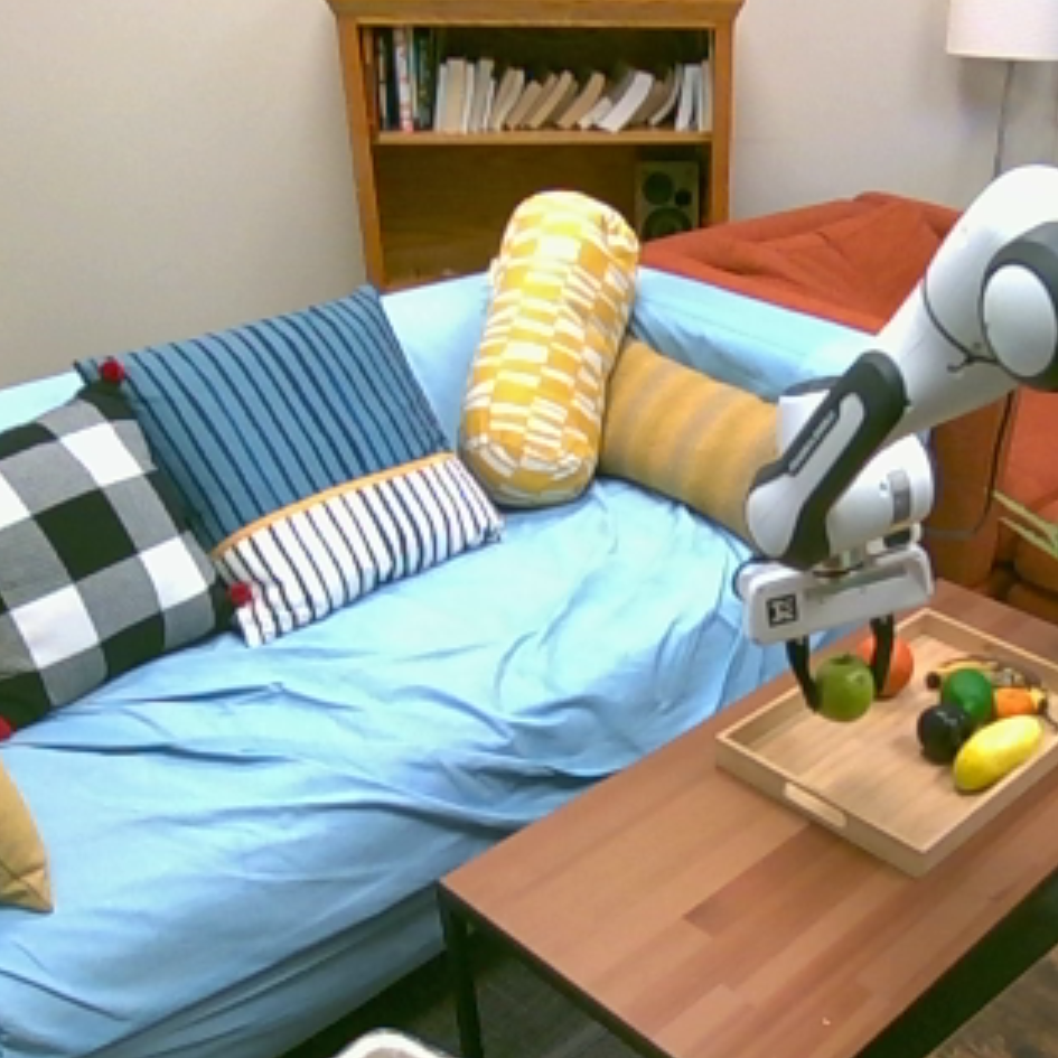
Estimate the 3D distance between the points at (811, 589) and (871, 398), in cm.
33.8
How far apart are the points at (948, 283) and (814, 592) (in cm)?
43.4
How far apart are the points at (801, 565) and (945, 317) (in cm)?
27.3
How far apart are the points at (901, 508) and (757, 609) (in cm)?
20.5
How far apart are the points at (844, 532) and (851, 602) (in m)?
0.198
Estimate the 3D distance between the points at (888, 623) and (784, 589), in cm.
12.8
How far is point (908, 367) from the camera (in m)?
1.008
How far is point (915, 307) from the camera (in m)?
1.002
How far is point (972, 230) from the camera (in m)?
0.929
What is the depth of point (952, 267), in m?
0.952
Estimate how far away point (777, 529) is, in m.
1.162
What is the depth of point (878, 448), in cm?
105.5
